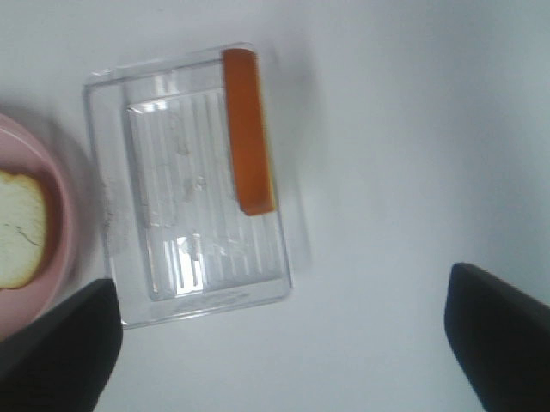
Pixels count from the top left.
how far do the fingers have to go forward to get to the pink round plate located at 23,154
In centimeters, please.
25.4 cm

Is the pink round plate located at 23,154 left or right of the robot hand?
left

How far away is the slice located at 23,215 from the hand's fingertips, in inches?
11.9 in

